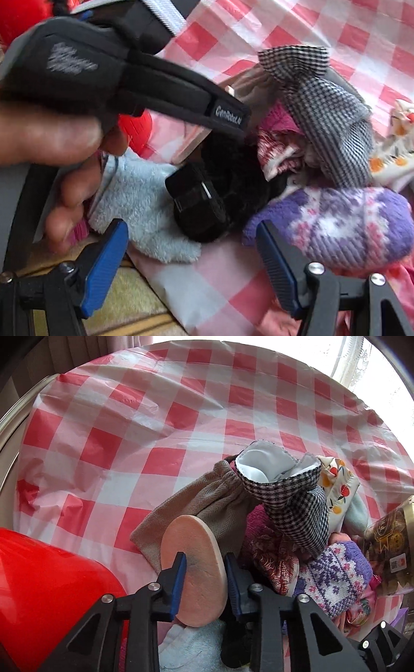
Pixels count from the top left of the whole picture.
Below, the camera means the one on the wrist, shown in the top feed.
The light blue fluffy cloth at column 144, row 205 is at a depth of 167 mm.
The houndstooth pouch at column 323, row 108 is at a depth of 158 mm.
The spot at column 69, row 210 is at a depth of 99 mm.
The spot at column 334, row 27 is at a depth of 341 mm.
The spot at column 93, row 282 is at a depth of 71 mm.
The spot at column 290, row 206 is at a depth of 171 mm.
